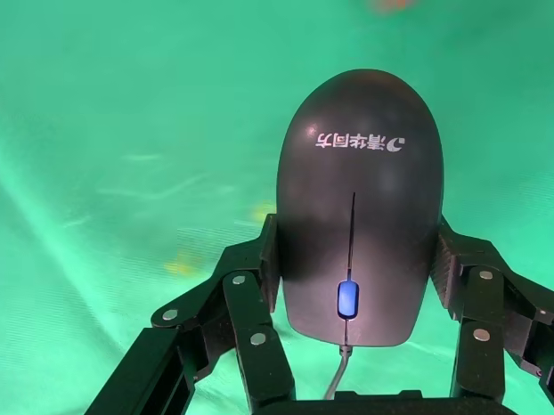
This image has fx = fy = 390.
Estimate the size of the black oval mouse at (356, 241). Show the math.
Real span ≈ 10.0 cm
Edge pixels: (351, 345), (365, 69)
Apparent span = sqrt((365 - 351)^2 + (345 - 69)^2) = 276 px
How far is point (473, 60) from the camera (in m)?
0.226
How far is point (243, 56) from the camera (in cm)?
21.7
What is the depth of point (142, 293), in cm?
21.7
